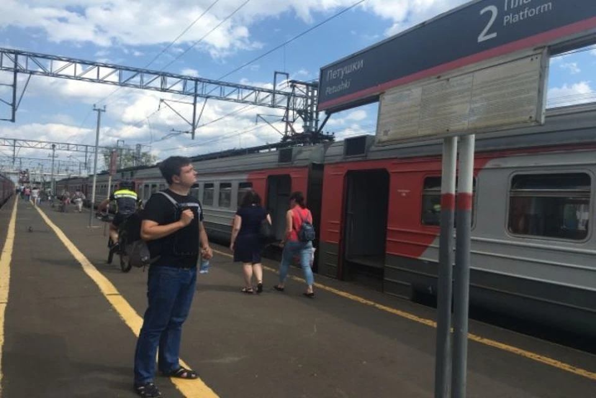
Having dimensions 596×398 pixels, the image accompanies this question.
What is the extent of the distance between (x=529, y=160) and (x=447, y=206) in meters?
3.72

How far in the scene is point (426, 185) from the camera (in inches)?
291

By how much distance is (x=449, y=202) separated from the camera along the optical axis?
9.08 ft

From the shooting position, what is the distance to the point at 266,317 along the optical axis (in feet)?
21.0

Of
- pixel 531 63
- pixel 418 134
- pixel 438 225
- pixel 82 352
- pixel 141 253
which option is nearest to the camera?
pixel 531 63

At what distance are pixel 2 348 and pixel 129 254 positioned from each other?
1.87m

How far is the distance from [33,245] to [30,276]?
15.6 ft

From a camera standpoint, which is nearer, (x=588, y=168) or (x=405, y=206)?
(x=588, y=168)

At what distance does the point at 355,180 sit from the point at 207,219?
7148mm

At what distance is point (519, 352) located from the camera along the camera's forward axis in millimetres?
5395

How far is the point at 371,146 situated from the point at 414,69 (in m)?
5.13

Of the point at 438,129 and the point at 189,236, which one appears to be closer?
the point at 438,129

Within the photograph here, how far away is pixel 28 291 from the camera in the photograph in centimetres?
724

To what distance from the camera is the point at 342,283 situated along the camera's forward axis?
9062 millimetres

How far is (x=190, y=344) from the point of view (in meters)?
5.19

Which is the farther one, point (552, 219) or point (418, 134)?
point (552, 219)

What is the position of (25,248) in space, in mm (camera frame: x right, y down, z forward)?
(-6432, 1164, 12023)

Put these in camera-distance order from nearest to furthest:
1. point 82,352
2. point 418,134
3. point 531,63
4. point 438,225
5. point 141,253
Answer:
point 531,63 < point 418,134 < point 141,253 < point 82,352 < point 438,225

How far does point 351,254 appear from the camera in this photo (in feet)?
31.1

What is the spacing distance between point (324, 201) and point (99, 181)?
99.9 feet

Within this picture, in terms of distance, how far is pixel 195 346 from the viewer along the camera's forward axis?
16.8 feet

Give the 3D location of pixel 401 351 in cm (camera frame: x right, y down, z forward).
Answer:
(108, 157, 527)

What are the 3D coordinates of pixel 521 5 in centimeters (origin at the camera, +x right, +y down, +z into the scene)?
(190, -164, 432)
